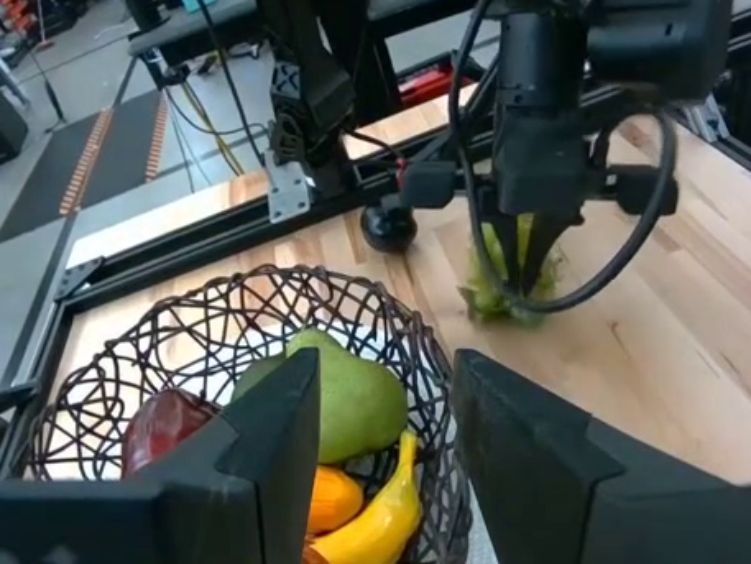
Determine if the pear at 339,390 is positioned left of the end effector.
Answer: yes
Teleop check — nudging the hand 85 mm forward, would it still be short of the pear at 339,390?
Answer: yes
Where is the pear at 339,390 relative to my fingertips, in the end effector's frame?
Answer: 11 mm to the left, 121 mm down and 188 mm forward
